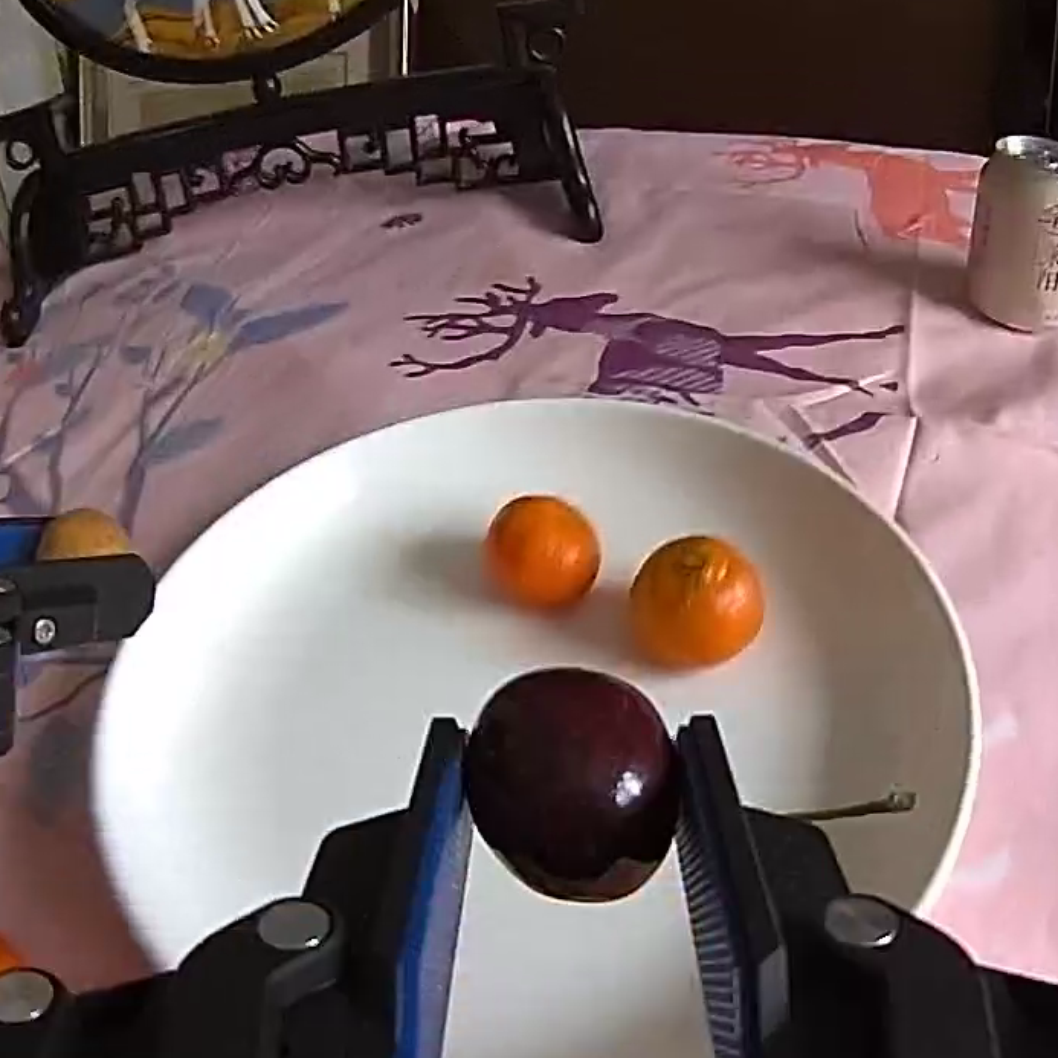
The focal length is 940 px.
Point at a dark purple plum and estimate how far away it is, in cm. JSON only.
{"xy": [576, 788], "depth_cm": 11.2}
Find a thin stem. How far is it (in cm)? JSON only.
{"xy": [877, 806], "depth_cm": 23.4}
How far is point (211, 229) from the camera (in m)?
0.590
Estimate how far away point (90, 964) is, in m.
0.222
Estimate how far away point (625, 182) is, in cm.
60.0
